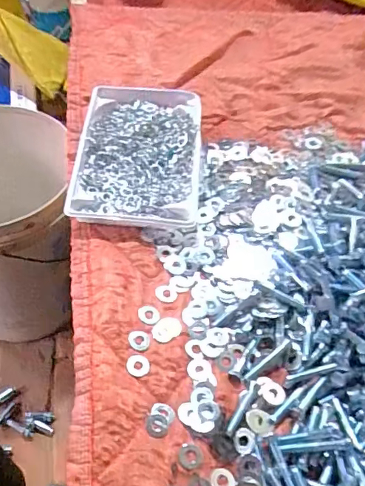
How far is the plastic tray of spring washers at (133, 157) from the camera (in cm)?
60.1
